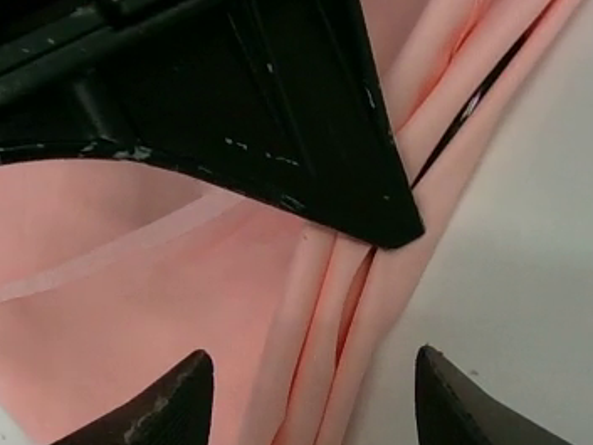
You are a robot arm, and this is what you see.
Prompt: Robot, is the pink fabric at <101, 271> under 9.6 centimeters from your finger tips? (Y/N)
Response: N

